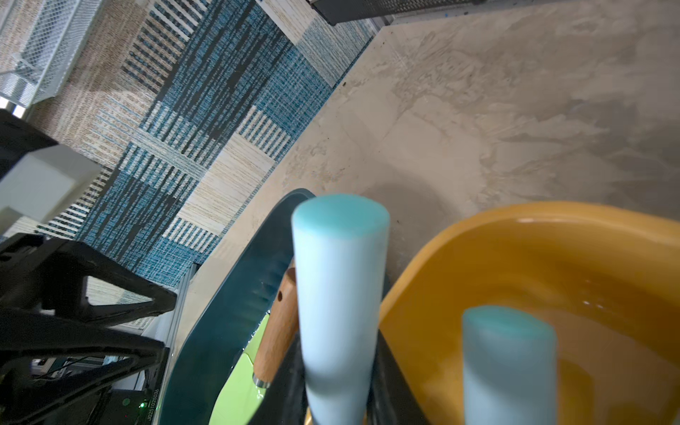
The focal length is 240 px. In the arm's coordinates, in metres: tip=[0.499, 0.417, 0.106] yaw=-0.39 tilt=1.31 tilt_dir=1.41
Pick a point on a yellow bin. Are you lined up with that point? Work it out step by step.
Yellow bin: pixel (582, 264)
Where the gripper would land if lowered straight down: (429, 384)
Offset right in the picture ≈ 0.088 m
Offset up in the picture ≈ 0.021 m
Picture right, in the arm's axes = (cos(yaw), sin(yaw)) = (cos(-0.39), sin(-0.39)) = (0.925, -0.380)
Picture up, in the arm's axes = (-sin(yaw), cos(yaw)) = (0.380, 0.925)
Move = offset right * picture right + offset up * picture up = 0.088 * (0.925, -0.380) + 0.021 * (0.380, 0.925) = (0.089, -0.014) m
New position = tip + move = (0.499, 0.417) + (0.089, -0.014) = (0.588, 0.403) m
Distance to move = sqrt(0.089^2 + (-0.014)^2) = 0.090 m
Lined up (within 0.02 m)? 0.090 >= 0.02, so no
